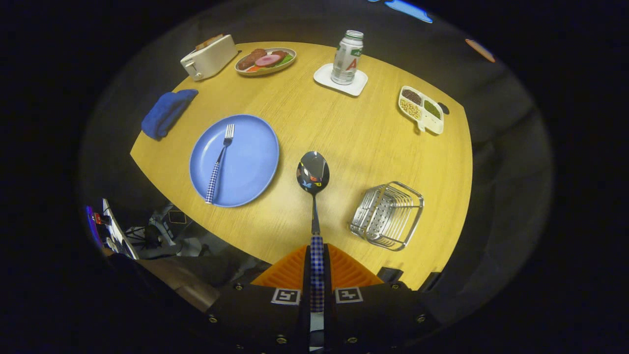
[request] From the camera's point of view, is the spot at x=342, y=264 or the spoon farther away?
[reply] the spoon
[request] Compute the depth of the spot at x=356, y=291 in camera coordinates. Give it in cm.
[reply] around 6.2 cm
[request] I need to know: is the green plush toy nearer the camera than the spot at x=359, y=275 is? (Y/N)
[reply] I don't see the green plush toy anywhere in the frame.
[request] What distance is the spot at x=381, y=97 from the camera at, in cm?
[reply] around 36.4 cm
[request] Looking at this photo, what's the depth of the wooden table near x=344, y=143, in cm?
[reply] around 32.7 cm
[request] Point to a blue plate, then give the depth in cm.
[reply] x=250, y=166, 29.9 cm
